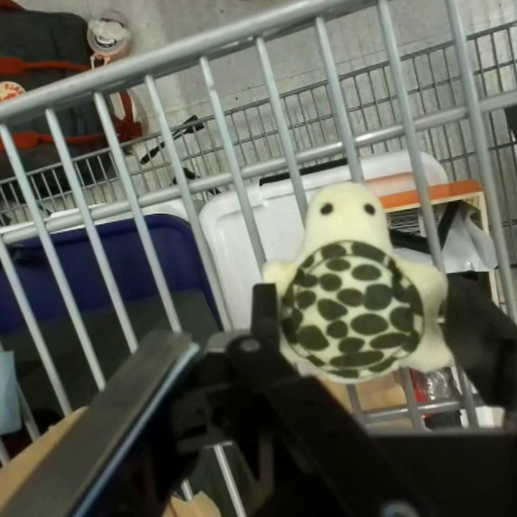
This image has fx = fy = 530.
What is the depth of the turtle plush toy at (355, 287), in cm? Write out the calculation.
Actual size: about 6.2 cm
Edges: (340, 184), (369, 378)
Apparent size = sqrt((369 - 340)^2 + (378 - 184)^2) = 196 px
Distance from the camera = focal length * actual size / apparent size = 530 * 6.2 / 196 = 16.8 cm
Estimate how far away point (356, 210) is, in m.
0.165
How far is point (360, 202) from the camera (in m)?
0.167
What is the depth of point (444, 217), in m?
0.527
